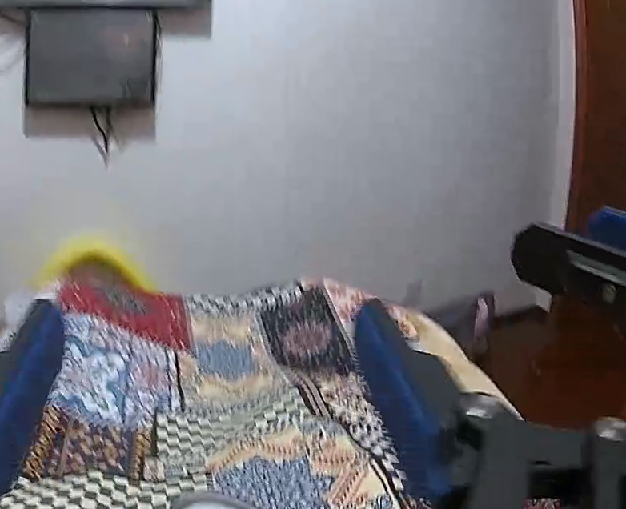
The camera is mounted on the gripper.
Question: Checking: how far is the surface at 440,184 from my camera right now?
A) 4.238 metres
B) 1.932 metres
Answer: B

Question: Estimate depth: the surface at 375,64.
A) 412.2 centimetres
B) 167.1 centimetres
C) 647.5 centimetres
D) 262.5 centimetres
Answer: B

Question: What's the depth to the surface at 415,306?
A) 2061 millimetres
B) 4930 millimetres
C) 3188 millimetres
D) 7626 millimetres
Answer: A

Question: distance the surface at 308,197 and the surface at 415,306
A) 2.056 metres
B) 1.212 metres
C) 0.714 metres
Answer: C

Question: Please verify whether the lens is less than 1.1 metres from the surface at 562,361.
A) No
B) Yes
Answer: A

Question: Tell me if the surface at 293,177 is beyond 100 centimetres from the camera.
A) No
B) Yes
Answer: B

